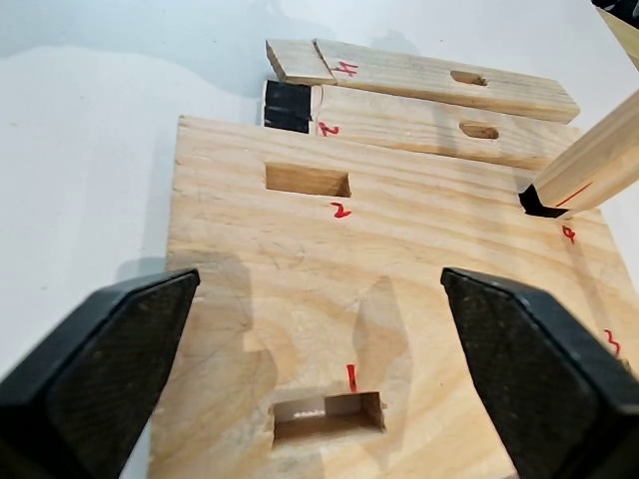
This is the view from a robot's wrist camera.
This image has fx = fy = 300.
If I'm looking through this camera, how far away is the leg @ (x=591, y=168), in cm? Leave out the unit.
13.2

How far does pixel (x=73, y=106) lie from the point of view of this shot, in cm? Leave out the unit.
13.7

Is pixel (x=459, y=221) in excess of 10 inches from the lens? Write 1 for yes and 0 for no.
0

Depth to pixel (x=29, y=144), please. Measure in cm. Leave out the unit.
12.5

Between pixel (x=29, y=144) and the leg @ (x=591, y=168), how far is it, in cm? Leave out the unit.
24.0

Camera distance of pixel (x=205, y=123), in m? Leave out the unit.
0.127

